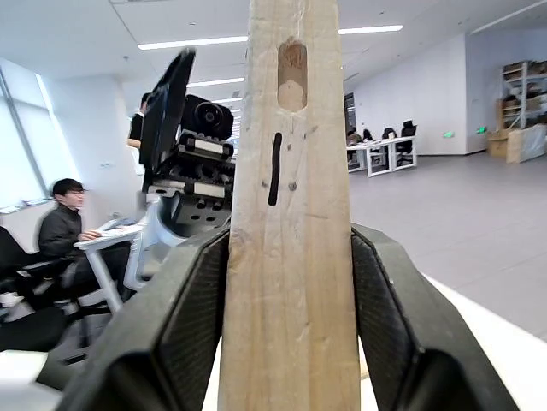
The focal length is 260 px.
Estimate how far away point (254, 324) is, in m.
0.075
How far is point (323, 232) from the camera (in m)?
0.081
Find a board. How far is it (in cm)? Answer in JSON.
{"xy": [289, 357], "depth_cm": 7.3}
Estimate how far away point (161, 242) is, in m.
0.203
